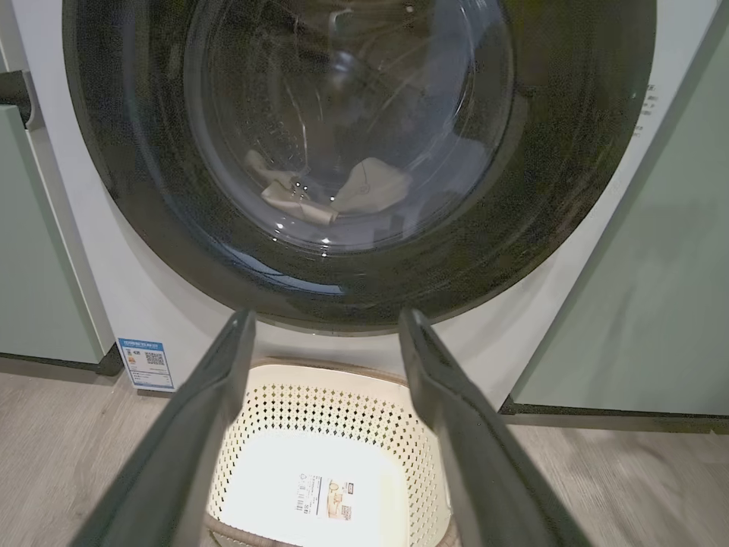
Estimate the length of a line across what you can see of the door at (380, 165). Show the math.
Actual span ≈ 46.2 cm
Edges: (95, 165), (617, 165)
Span in pixels = 617 − 95 = 522 px
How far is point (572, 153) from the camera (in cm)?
31.1
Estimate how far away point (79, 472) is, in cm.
52.9
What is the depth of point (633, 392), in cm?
54.4
